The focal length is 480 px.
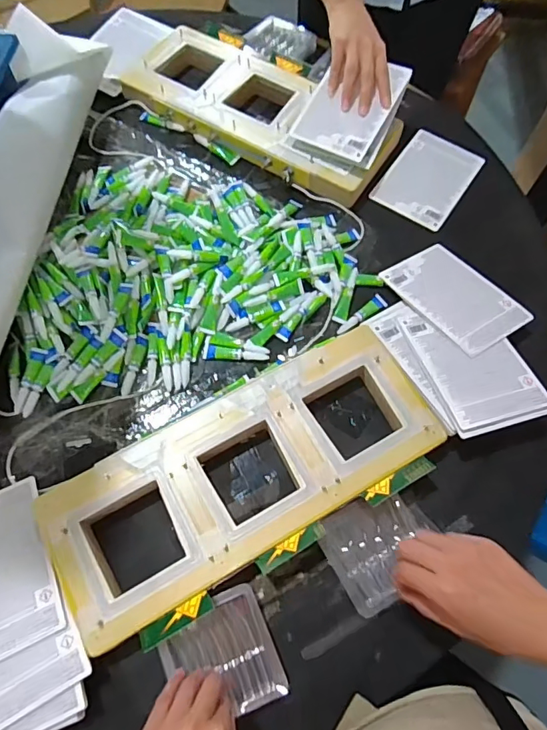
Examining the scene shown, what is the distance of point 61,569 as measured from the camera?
1.575ft

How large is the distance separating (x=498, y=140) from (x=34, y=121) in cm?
195.6

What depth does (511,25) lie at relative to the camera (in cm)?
195.0

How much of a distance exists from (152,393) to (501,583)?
0.413 meters

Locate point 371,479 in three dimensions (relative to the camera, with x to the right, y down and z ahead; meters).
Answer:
(0.106, 0.123, 0.519)

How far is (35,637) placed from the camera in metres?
0.457

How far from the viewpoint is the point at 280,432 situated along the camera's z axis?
0.538m

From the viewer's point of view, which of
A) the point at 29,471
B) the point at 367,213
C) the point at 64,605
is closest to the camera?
the point at 64,605

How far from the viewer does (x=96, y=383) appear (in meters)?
0.585

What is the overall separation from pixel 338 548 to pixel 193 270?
0.381 meters

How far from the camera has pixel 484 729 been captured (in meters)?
0.386

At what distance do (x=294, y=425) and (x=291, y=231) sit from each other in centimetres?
28.1

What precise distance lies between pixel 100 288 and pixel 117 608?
372 mm

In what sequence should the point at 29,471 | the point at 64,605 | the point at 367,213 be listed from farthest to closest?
the point at 367,213
the point at 29,471
the point at 64,605

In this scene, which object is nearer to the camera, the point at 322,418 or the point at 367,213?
the point at 322,418

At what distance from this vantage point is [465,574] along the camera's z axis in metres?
0.379

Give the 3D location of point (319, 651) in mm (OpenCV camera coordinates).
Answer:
(47, 291, 487)

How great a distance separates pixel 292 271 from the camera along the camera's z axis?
64.7 centimetres

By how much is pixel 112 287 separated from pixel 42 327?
10.0 centimetres

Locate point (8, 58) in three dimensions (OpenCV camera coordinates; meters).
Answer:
(-0.346, -0.401, 0.629)

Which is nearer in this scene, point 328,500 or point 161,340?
point 328,500

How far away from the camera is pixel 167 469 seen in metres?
0.515

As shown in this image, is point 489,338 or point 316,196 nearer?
point 489,338
